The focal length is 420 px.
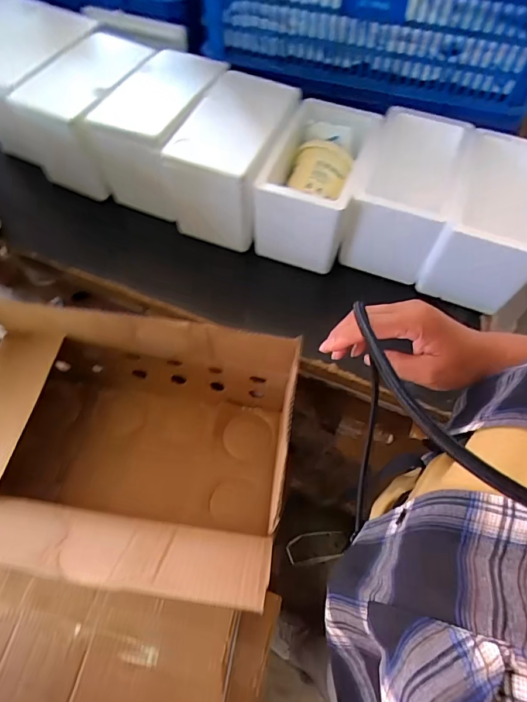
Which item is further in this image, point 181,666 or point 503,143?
point 503,143

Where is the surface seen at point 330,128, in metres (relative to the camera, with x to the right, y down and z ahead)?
(0.113, -0.374, 0.706)

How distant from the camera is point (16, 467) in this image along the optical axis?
71.8cm

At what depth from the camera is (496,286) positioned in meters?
0.654

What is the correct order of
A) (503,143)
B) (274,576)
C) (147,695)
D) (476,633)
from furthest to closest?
1. (274,576)
2. (503,143)
3. (147,695)
4. (476,633)

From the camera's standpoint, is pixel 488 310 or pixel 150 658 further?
pixel 488 310

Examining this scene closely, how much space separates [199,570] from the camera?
0.467 meters

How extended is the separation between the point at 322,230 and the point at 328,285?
116 mm

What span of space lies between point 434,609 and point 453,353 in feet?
0.691

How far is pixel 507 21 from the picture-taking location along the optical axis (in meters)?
0.616

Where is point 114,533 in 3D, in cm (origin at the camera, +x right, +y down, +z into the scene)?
(-18.2, 22.4, 51.3)

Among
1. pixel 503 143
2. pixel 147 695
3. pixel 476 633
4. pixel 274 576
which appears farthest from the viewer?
pixel 274 576

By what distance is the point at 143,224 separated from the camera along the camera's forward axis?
80.0 centimetres

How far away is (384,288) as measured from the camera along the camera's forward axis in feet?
2.424

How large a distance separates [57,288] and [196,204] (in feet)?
1.100

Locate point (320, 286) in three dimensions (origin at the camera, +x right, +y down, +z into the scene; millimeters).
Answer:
(101, -116, 751)

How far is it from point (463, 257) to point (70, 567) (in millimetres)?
648

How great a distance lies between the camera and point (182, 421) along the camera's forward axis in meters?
0.797

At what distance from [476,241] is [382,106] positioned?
0.318 meters

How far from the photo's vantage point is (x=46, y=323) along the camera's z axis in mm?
609

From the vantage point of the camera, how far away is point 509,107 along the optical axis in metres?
0.692

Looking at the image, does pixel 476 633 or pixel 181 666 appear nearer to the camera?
pixel 476 633

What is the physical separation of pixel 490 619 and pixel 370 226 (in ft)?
1.876
